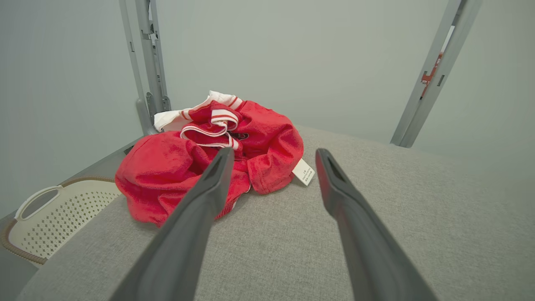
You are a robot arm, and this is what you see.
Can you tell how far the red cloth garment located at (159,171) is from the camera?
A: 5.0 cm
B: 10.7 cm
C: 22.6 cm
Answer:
C
